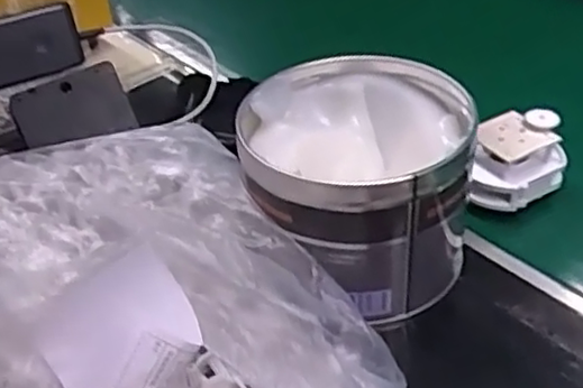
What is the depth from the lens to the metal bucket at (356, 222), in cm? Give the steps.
Edge pixels: (373, 54), (373, 326)
Actual size across the view ≈ 16.0 cm
Size in pixels = 326 - 54 = 272 px
Focal length ≈ 750 px
Distance from the camera = focal length · actual size / size in pixels = 750 · 16.0 / 272 = 44.1 cm
